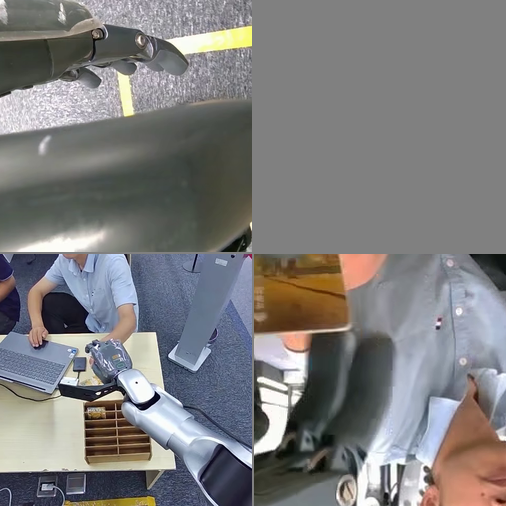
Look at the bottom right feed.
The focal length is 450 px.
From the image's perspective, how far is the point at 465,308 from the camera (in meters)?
0.619

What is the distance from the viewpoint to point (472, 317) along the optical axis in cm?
62.2

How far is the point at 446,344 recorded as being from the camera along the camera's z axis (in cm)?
61.5

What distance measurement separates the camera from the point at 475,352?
0.627 metres

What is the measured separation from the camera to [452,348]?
618mm
